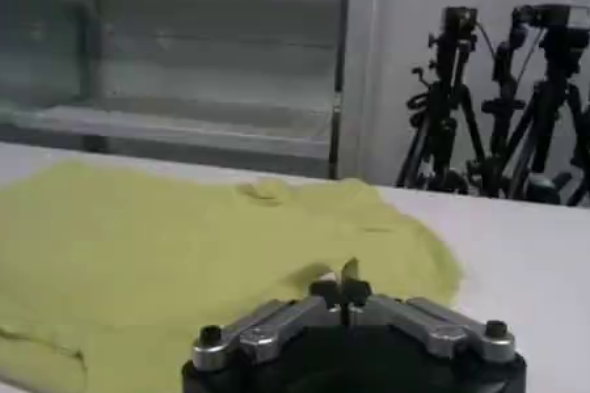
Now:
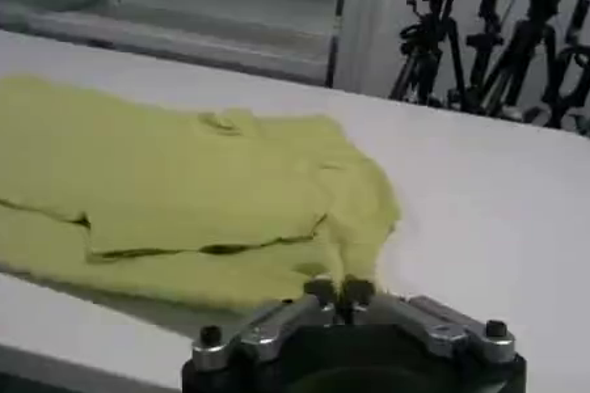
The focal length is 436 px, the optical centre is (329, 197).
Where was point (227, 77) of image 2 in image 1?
[206, 174]
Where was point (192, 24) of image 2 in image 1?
[186, 110]
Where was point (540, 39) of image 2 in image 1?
[563, 100]
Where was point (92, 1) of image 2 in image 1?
[85, 95]
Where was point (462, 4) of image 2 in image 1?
[473, 69]
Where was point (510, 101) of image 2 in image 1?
[537, 168]
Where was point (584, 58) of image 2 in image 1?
out of view
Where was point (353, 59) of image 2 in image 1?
[359, 133]
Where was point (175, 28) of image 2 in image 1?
[167, 115]
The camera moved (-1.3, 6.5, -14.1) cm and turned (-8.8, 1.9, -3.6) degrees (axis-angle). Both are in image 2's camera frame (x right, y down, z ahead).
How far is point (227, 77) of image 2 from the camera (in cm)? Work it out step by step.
In image 1: (206, 174)
Lens distortion: small
With the camera's turn undone = (206, 174) rotated by (8.8, -1.9, 3.6) degrees = (191, 97)
Shift in x = 191 - 227 = -36 px
Pixels from centre = 191 - 329 = -138 px
Depth = (focal length * move right - pixels from centre * move ahead) / shift = (436 * (-1.3) - (-138) * (-14.1)) / (-36) = (-566.8 - 1945.8) / (-36) = -2512.6 / (-36) = 69.8 cm
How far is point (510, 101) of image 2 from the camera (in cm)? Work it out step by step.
In image 1: (537, 168)
Lens distortion: small
With the camera's turn undone = (537, 168) rotated by (8.8, -1.9, 3.6) degrees = (527, 113)
Shift in x = 527 - 510 = 17 px
Pixels from centre = 527 - 329 = 198 px
Depth = (focal length * move right - pixels from centre * move ahead) / shift = (436 * (-1.3) - 198 * (-14.1)) / 17 = (-566.8 - (-2791.8)) / 17 = 2225 / 17 = 130.9 cm
